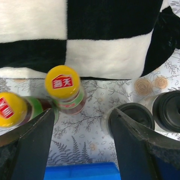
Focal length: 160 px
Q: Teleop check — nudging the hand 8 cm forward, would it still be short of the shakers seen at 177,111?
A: No.
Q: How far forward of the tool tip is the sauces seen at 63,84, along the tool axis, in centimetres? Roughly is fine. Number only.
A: 2
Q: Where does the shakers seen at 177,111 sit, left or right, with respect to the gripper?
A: right
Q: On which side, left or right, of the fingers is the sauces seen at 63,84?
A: left
